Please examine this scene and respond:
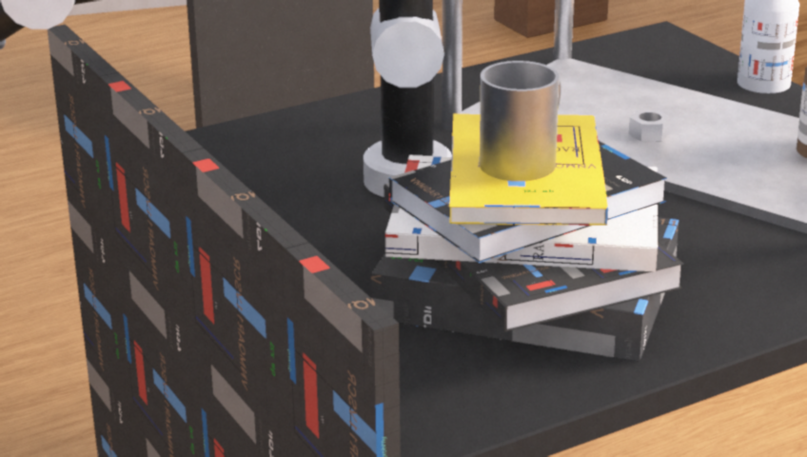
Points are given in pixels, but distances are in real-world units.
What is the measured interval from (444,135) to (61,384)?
949 millimetres

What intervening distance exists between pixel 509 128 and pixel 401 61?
254 millimetres

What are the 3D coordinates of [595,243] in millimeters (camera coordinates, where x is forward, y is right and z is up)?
(1364, 161, -12)

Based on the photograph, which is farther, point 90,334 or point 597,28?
point 597,28

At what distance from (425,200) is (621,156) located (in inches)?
7.75

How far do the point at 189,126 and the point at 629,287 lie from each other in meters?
2.072

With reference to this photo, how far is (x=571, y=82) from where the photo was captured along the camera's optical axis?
6.215 feet

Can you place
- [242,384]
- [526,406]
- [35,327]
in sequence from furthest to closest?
[35,327]
[242,384]
[526,406]

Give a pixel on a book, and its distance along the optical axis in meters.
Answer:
[534,198], 1.351 meters

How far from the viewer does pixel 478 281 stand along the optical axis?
1360 millimetres

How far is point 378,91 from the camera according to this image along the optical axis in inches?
74.96

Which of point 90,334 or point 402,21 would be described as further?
point 90,334

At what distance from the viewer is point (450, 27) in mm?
1748

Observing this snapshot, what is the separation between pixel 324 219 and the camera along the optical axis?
5.300 feet

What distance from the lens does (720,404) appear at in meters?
2.407

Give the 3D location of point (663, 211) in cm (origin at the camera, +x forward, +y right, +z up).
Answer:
(162.3, 26.1, 1.7)

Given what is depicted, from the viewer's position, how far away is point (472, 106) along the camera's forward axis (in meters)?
1.835

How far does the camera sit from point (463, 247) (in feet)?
4.440
